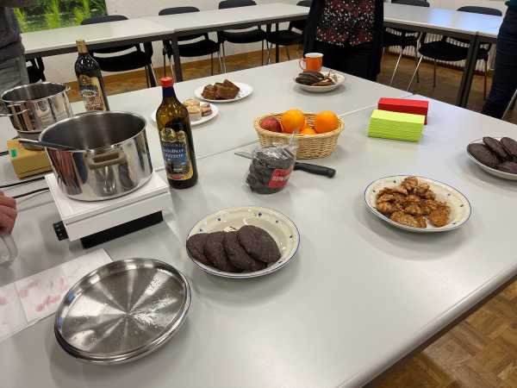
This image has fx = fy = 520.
Query: Set the gripper width for the dark glass bottle at (176, 139): how wide is it?
Options: 0.21 meters | 0.13 meters | 0.08 meters | 0.34 meters
Result: 0.08 meters
Query: Tell me the width of the stainless steel pot at (100, 154) in the real world.
Options: 0.46 meters | 0.32 meters | 0.68 meters | 0.22 meters
Result: 0.22 meters
Query: Compute the real length of the white plate with blue rim at (258, 220).
Options: 0.35 meters | 0.25 meters
Result: 0.25 meters
Query: In this picture, how far from the camera is the stainless steel pot at (100, 154)?
Options: 1.07 meters | 0.67 meters | 2.70 meters | 1.70 meters
Result: 1.07 meters
Query: Length of the plate with dark cookie at (243, 242) (longest side)?
Options: 0.33 meters | 0.16 meters | 0.23 meters
Result: 0.23 meters
Query: Figure out the length of the dark glass bottle at (176, 139).
Options: 0.27 meters | 0.19 meters
Result: 0.27 meters
